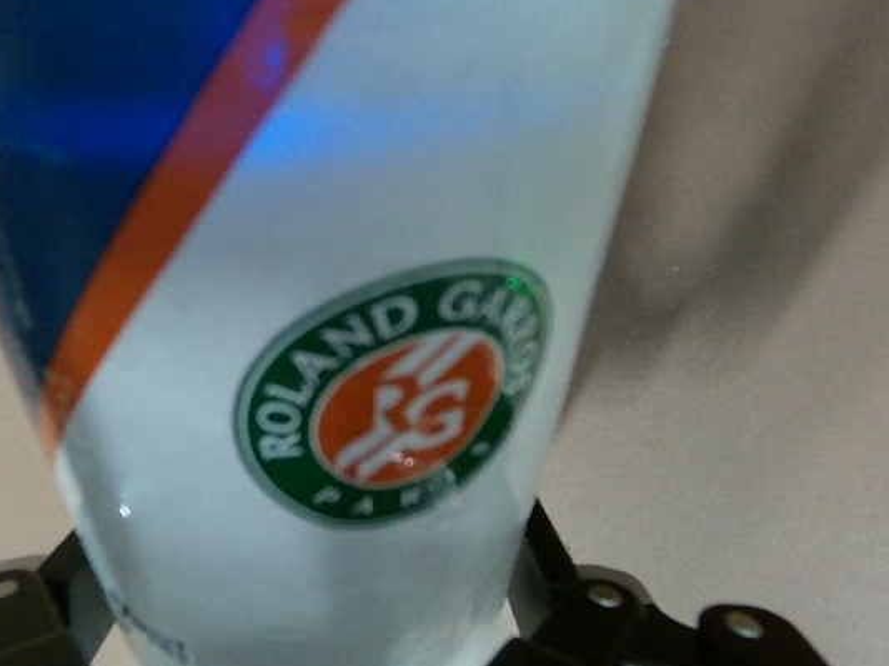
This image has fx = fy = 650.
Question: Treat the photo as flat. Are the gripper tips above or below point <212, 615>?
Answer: above

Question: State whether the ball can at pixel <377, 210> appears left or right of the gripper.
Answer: right

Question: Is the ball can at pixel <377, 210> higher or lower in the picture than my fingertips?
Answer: higher

